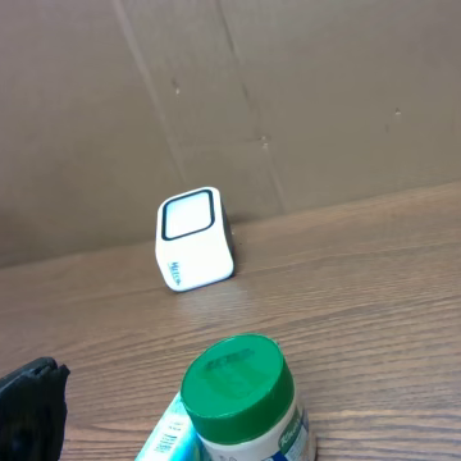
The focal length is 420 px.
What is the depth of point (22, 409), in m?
0.079
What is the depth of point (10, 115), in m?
0.667
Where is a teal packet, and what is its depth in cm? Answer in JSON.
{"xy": [173, 439], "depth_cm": 26.2}
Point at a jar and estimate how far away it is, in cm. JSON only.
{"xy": [246, 411], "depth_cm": 22.5}
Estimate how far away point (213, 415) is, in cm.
22.5
